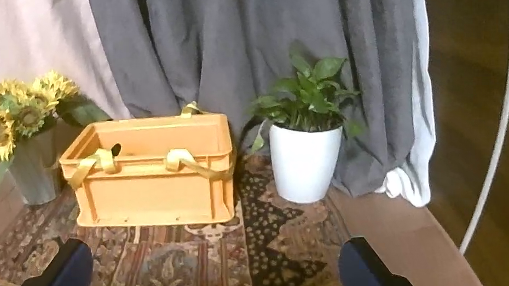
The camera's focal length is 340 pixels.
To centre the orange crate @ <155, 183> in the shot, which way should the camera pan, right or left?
Left.
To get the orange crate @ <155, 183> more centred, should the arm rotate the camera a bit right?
No.
